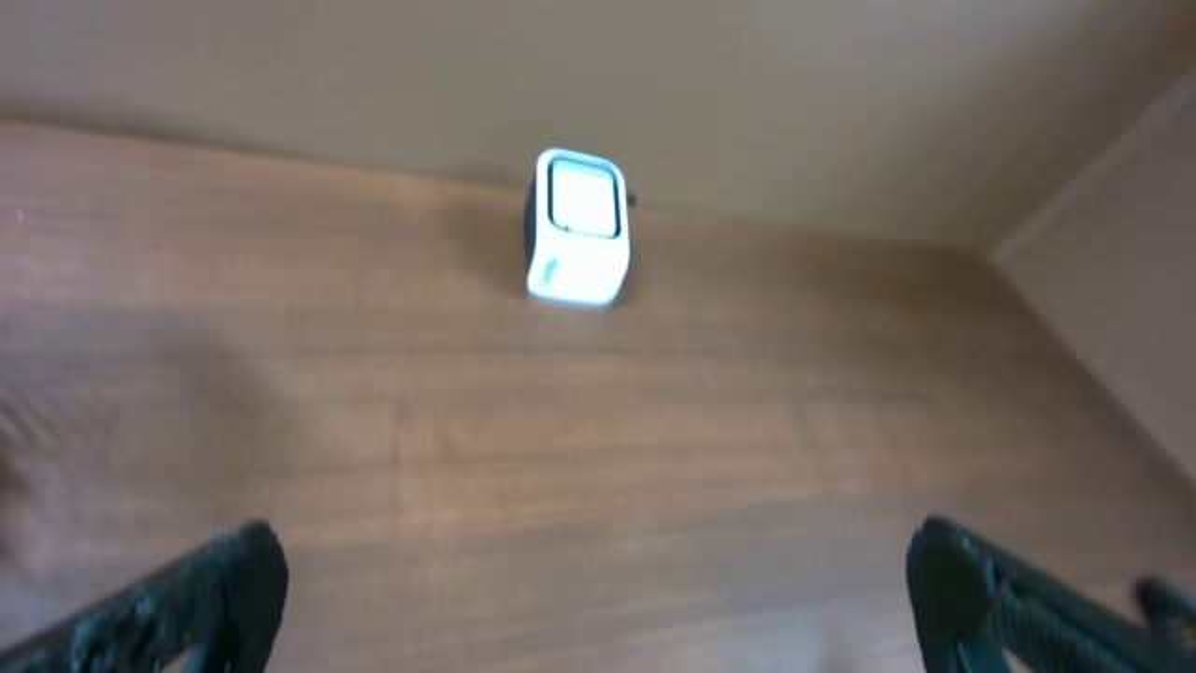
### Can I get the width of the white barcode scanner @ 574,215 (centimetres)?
about 9.5 cm

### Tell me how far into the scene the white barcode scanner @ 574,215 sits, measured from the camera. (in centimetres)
about 54.8 cm

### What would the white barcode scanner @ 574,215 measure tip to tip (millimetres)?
about 143 mm

